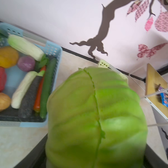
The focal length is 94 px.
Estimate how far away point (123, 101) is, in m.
0.062
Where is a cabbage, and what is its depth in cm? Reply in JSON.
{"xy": [97, 116], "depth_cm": 5.5}
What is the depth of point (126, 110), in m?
0.060
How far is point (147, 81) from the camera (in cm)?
51.1
